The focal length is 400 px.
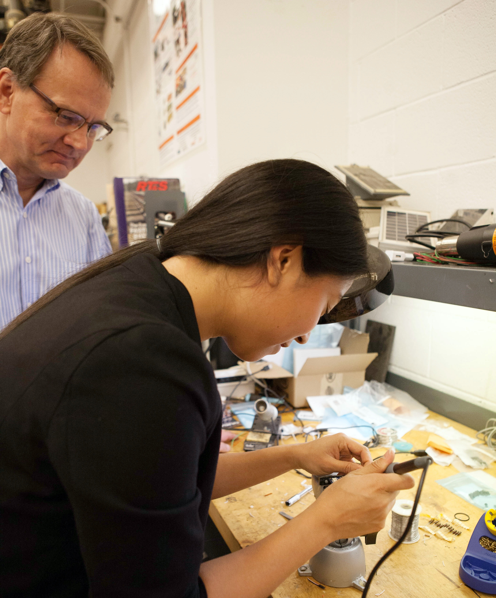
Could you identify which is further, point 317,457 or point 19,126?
point 19,126

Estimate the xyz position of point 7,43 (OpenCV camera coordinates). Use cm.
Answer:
(-69, -73, 115)

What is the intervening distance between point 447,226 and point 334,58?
3.28 feet

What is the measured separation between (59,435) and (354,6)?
2.00m

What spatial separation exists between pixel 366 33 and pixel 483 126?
759 millimetres

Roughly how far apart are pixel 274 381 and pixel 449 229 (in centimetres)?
85

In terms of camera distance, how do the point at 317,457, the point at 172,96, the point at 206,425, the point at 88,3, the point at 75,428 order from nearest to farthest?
the point at 75,428
the point at 206,425
the point at 317,457
the point at 172,96
the point at 88,3

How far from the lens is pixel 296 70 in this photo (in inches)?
67.7

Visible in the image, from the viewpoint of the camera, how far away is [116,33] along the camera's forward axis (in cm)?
358

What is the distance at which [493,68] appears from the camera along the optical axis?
1.17m

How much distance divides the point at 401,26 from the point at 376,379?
1.32 meters

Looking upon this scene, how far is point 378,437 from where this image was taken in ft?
3.92

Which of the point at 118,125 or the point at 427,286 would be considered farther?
the point at 118,125

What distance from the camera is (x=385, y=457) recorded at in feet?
2.30

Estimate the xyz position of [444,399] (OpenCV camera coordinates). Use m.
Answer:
(0.67, 0.34, 1.37)

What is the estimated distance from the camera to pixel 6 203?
50.3 inches

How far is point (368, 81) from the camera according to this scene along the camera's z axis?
65.7 inches

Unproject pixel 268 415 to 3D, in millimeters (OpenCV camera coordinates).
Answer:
(68, 377, 1300)

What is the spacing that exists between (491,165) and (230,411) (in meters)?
1.17

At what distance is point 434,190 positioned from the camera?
4.59 ft

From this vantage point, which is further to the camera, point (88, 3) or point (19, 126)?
point (88, 3)

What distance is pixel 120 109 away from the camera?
13.4ft

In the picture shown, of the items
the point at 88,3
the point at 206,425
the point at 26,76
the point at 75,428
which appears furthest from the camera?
the point at 88,3
